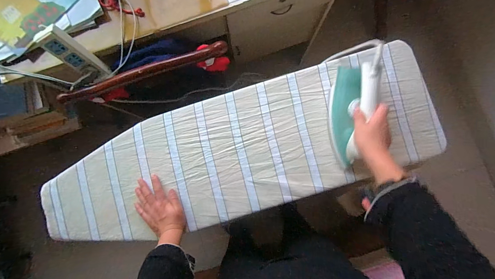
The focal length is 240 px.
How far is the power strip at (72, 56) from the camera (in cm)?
57.0
